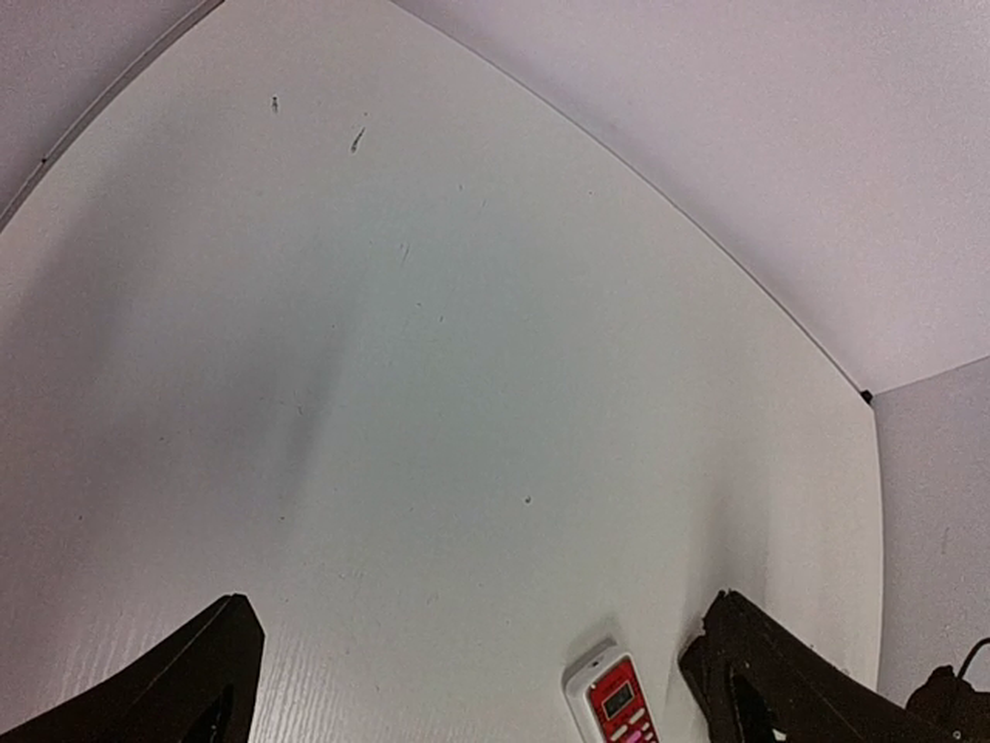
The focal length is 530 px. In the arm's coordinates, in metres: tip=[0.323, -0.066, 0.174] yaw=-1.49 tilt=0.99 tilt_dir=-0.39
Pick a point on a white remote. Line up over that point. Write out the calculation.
White remote: at (616, 700)
Going straight down, the gripper lands at: (274, 588)
Offset right in the picture ≈ 0.212 m
Offset up in the picture ≈ -0.076 m
Picture right, in the arm's axes = (cos(yaw), sin(yaw)) = (cos(-1.49), sin(-1.49)) = (0.081, -0.997)
Picture up, in the arm's axes = (-sin(yaw), cos(yaw)) = (0.997, 0.081)
Move = offset right × picture right + offset up × picture up = 0.212 × (0.081, -0.997) + (-0.076) × (0.997, 0.081) = (-0.059, -0.218) m
Target = tip + move = (0.323, -0.066) + (-0.059, -0.218) = (0.264, -0.284) m
Distance to move = √((-0.059)² + (-0.218)²) = 0.226 m
Lined up before the move (within 0.02 m)? 0.226 ≥ 0.02, so no
